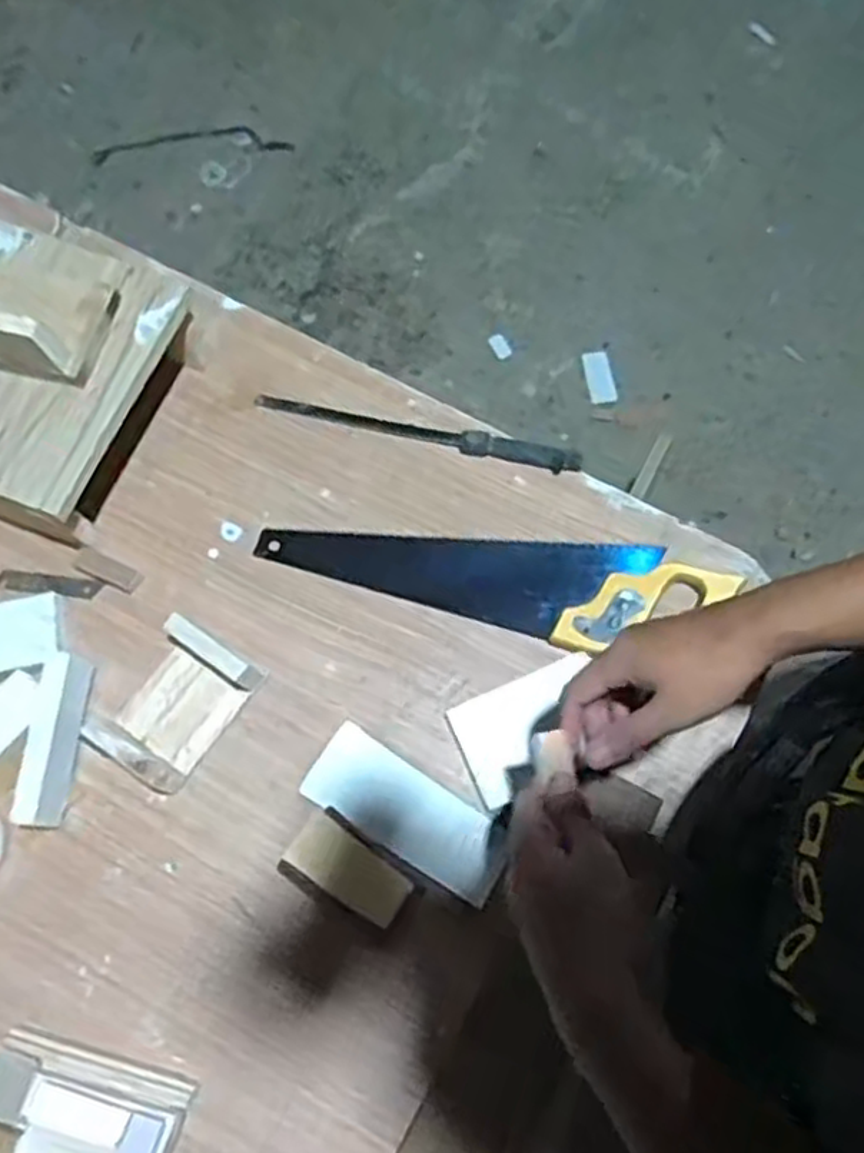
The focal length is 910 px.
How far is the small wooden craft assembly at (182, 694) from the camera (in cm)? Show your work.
Endpoints: (221, 643), (123, 769)
Physical span ≈ 12.8 cm
Apparent span = √((221 - 123)² + (769 - 643)²) = 160 px
Depth = focal length × physical span / apparent span = 910 × 12.8 / 160 = 72.8 cm
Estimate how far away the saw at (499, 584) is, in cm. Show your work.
Endpoints: (258, 557), (745, 578)
Physical span ≈ 42.0 cm
Apparent span = √((745 - 258)² + (578 - 557)²) = 487 px
Depth = focal length × physical span / apparent span = 910 × 42.0 / 487 = 78.5 cm
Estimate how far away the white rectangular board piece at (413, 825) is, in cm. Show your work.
Endpoints: (319, 755), (498, 879)
Physical span ≈ 17.4 cm
Apparent span = √((498 - 319)² + (879 - 755)²) = 218 px
Depth = focal length × physical span / apparent span = 910 × 17.4 / 218 = 72.6 cm
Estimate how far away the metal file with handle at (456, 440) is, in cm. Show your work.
Endpoints: (256, 399), (581, 465)
Physical span ≈ 30.2 cm
Apparent span = √((581 - 256)² + (465 - 399)²) = 332 px
Depth = focal length × physical span / apparent span = 910 × 30.2 / 332 = 82.8 cm
